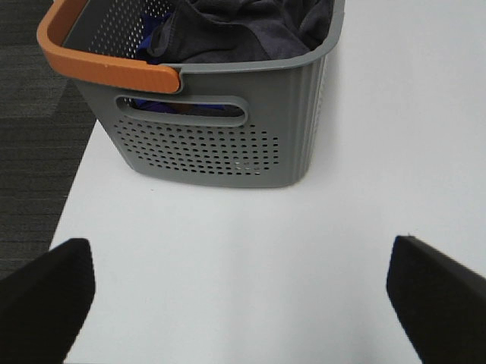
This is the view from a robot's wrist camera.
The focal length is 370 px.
Prompt: Would you say the grey perforated plastic basket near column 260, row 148 is left or right of the gripper?
Response: Right, as far as I can tell.

Prompt: Would you say the orange handle is left or right of the gripper?
Response: Left, as far as I can tell.

Prompt: Does the TCP fall short of the grey perforated plastic basket after 6in along its heading? (Y/N)
Response: Y

Prompt: Project the fingertip-to-orange handle vector onto the approach axis: how long is it? Roughly is fine.
Response: Something like 8in.

Prompt: Do the fingers need to come up or go down in the wrist cam's view to aim at the orange handle?
Response: Direction: up.

